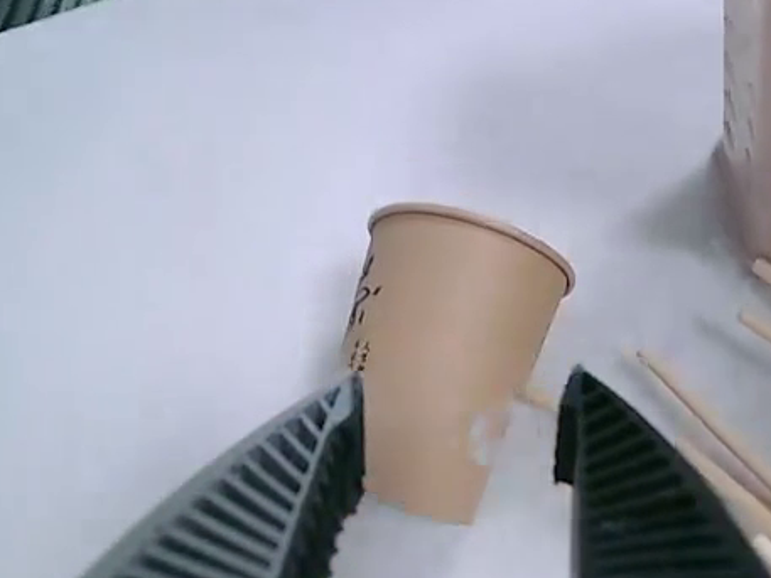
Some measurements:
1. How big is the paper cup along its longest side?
85 mm
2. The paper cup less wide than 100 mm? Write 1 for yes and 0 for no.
1
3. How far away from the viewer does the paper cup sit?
224 mm
